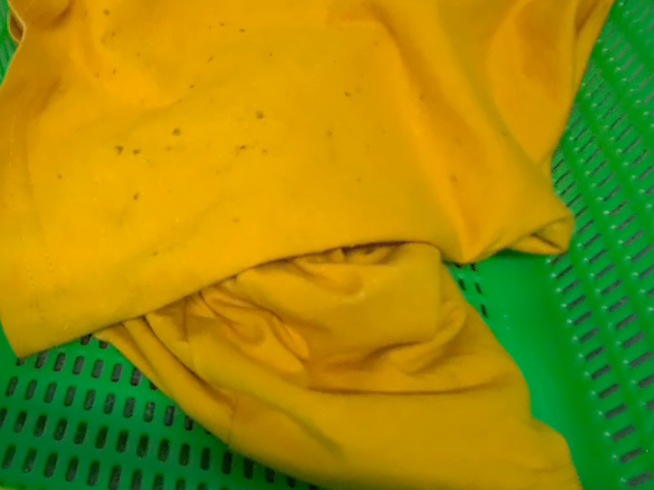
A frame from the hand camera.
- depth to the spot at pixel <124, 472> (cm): 16.2
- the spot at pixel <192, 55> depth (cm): 23.7
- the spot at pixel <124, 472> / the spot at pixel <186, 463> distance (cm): 1.9
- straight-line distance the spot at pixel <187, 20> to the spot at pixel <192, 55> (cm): 1.7
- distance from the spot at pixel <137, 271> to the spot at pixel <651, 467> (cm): 15.0
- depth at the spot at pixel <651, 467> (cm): 18.9
